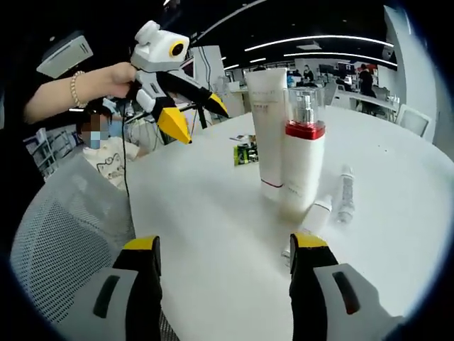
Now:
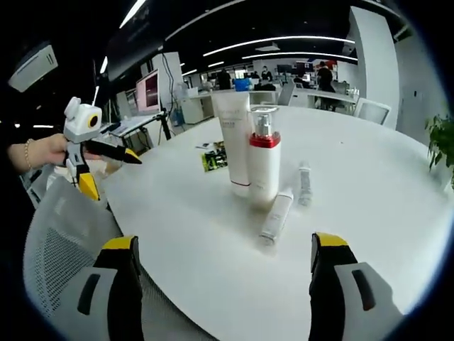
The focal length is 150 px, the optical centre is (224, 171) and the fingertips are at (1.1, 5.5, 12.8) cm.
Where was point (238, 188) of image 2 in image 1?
[268, 189]
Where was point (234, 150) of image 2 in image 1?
[266, 140]
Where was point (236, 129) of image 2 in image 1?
[270, 114]
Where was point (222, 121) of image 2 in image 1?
[253, 104]
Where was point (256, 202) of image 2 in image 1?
[287, 210]
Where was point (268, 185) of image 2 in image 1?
[304, 188]
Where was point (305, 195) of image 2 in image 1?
[345, 209]
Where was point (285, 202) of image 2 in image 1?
[321, 215]
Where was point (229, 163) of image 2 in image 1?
[260, 156]
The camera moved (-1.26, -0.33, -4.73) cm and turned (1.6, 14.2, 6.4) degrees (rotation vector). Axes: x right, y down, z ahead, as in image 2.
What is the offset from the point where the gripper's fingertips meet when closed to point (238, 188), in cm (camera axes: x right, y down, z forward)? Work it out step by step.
Match in image 1: (268, 189)
Lens distortion: small
With the camera's turn undone = (268, 189) rotated by (-1.6, -14.2, -6.4) degrees = (232, 190)
Shift in x = 232 - 238 = -6 px, too small to triangulate
Depth by eye: about 28.2 cm
Right of the camera = (x - centre x) * depth / focal length = (238 - 224) * 28.2 / 150 = 2.6 cm
Down from the camera = (y - centre y) * depth / focal length = (188 - 171) * 28.2 / 150 = 3.2 cm
From the fingertips = (right, down, depth) - fingertips = (2.6, 3.2, 28.2) - (1.1, 5.5, 12.8) = (1.5, -2.3, 15.4) cm
Between the fingers? no
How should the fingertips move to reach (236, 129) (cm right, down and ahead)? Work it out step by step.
Match in image 1: (270, 114)
Lens distortion: too large to triangulate
Depth by eye: about 21.9 cm
Right of the camera = (x - centre x) * depth / focal length = (236 - 224) * 21.9 / 150 = 1.8 cm
Down from the camera = (y - centre y) * depth / focal length = (129 - 171) * 21.9 / 150 = -6.1 cm
From the fingertips = (right, down, depth) - fingertips = (1.8, -6.1, 21.9) - (1.1, 5.5, 12.8) = (0.7, -11.6, 9.1) cm
Between the fingers? no
